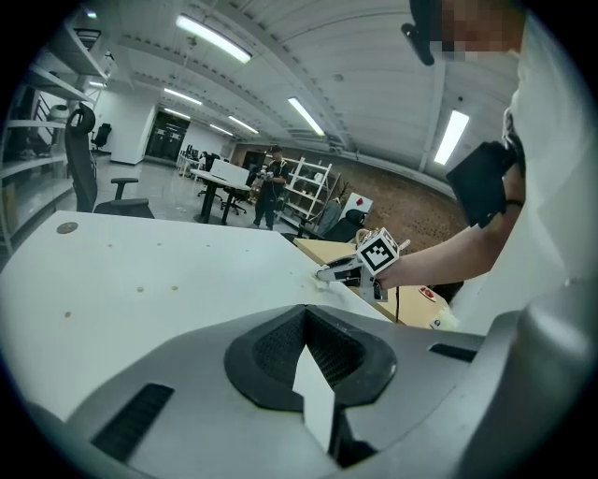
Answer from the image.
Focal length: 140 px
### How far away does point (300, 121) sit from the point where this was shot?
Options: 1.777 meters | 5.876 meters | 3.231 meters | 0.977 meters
3.231 meters

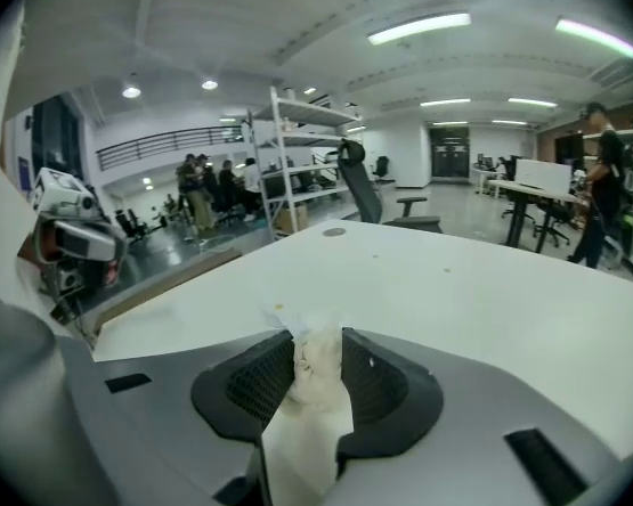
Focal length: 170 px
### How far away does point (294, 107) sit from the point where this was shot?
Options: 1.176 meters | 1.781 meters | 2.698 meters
1.781 meters

